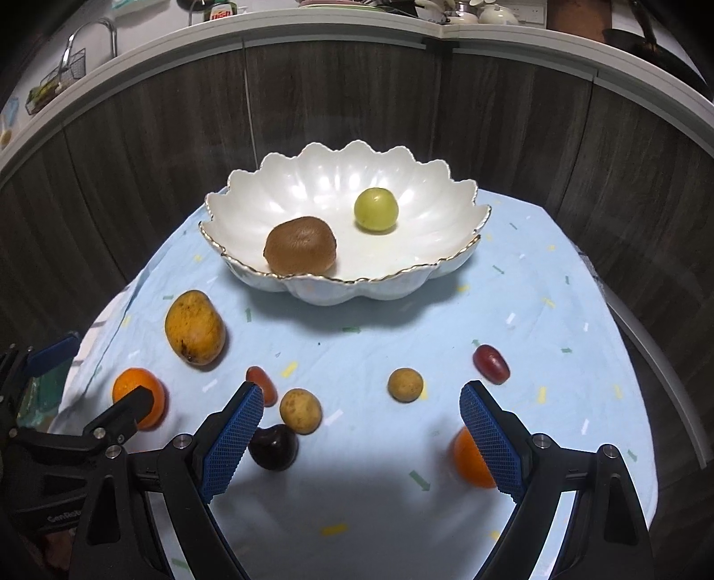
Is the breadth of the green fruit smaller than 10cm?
Yes.
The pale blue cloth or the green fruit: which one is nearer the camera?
The pale blue cloth.
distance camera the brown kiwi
20.9cm.
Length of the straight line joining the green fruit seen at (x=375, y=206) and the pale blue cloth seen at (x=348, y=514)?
26.4cm.
